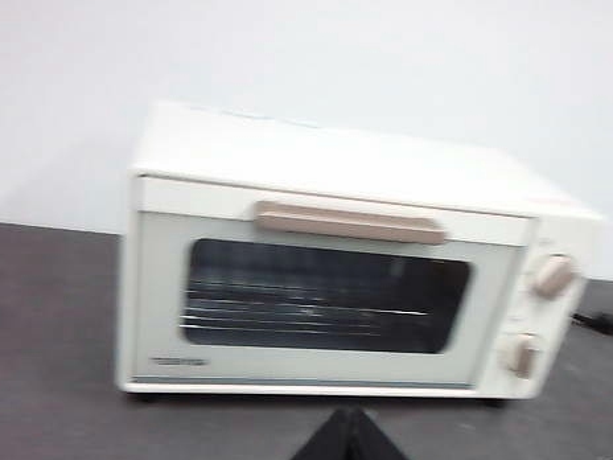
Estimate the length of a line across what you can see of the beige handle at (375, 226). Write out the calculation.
Actual size ~ 13.1 cm
Edge pixels: (256, 213), (445, 234)
Size in pixels = sqrt((445 - 256)**2 + (234 - 213)**2) = 190 px
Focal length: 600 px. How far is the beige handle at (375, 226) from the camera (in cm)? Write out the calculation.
Distance = focal length * actual size / size in pixels = 600 * 13.1 / 190 = 41.4 cm
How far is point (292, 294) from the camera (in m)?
0.457
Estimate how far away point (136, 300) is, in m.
0.426
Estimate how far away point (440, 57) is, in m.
0.736
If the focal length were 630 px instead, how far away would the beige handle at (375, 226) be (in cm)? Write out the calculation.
Distance = focal length * actual size / size in pixels = 630 * 13.1 / 190 = 43.4 cm
